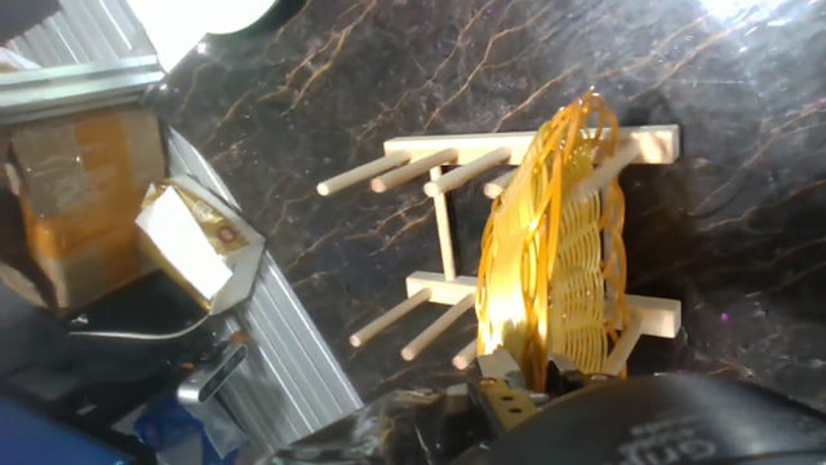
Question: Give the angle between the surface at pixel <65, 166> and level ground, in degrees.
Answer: ~87°.

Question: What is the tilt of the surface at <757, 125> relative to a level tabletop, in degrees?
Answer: ~0°.

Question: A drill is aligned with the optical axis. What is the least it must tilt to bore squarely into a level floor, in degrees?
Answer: ~38°.

